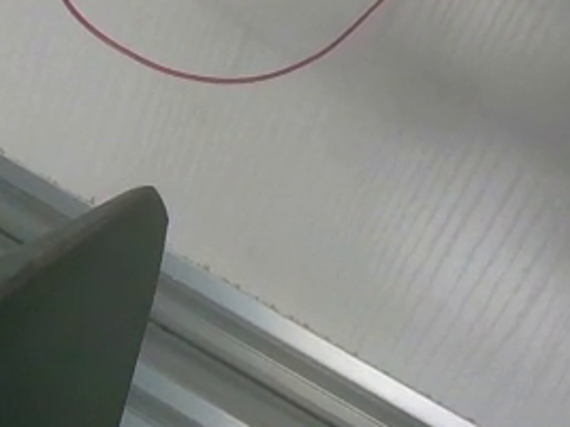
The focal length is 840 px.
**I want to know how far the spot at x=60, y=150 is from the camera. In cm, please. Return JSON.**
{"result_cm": 28.5}

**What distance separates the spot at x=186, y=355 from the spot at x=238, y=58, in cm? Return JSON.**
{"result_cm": 10.1}

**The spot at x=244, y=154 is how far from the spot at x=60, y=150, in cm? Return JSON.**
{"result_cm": 6.5}

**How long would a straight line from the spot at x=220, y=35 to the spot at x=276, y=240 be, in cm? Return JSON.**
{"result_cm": 6.6}

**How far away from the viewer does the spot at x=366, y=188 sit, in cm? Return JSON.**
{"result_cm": 25.1}

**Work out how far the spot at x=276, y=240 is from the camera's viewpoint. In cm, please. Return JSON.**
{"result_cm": 26.6}

